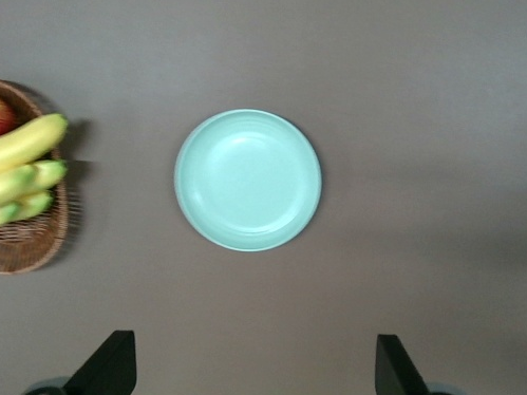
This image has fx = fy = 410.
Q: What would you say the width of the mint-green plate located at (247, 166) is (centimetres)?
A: 20.2
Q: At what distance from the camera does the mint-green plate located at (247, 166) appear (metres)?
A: 0.579
